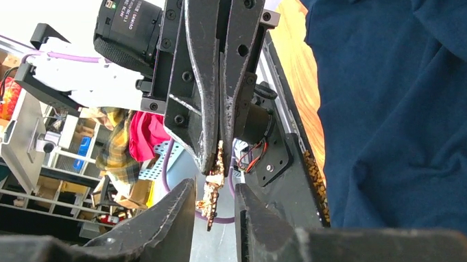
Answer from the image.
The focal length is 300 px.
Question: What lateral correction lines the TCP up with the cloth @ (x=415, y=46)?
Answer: Right by 196 millimeters

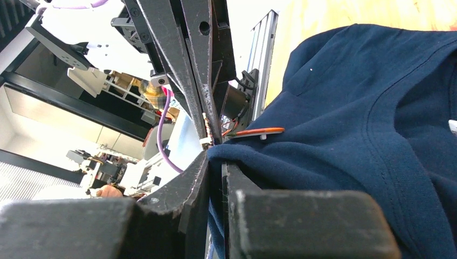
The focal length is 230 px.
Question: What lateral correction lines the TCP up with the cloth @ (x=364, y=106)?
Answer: Right by 126 millimeters

